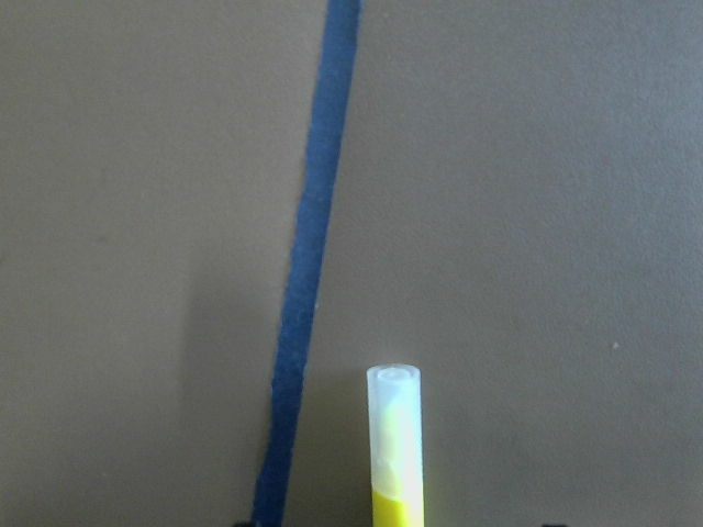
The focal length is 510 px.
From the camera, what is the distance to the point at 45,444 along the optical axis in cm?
16.5

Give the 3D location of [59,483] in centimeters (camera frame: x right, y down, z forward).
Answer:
(-9.7, 7.3, 16.7)

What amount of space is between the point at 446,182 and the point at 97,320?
116 millimetres

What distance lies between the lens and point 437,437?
161mm

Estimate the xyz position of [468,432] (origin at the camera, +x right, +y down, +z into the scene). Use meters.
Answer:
(0.037, 0.054, 0.161)

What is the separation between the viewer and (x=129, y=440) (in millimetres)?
164

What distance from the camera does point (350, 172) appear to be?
0.497 ft

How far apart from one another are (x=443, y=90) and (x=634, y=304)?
87 millimetres

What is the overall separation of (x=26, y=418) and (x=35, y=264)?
0.051 metres

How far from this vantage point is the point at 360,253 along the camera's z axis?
15.5cm

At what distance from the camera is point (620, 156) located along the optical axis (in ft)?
0.489

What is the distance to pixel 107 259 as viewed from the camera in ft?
0.515

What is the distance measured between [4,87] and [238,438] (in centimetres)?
12.9

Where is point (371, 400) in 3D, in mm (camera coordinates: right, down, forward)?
(6, 42, 155)

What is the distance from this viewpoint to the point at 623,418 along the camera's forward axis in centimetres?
15.9

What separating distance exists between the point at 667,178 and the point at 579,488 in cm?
10.0

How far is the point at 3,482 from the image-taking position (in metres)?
0.167

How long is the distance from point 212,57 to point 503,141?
8.9 cm
